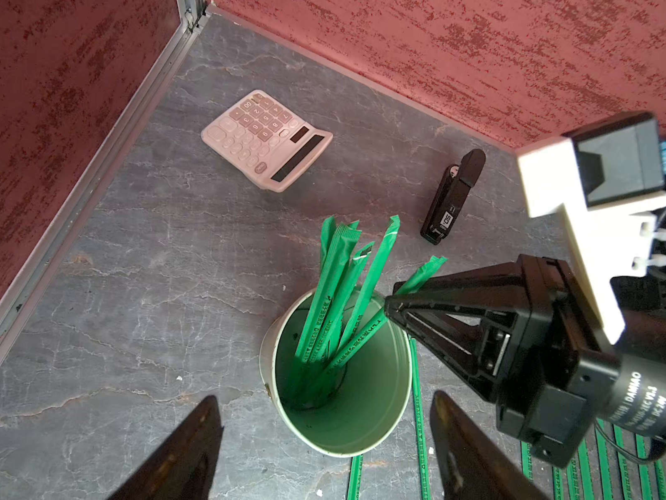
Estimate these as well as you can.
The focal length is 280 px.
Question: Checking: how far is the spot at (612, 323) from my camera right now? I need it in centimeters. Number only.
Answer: 13.0

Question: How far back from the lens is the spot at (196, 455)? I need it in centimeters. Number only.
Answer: 7.7

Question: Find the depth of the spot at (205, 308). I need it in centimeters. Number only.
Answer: 32.0

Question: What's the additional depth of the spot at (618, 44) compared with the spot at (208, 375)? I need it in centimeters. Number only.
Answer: 9.2

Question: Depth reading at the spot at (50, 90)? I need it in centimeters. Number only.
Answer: 28.6

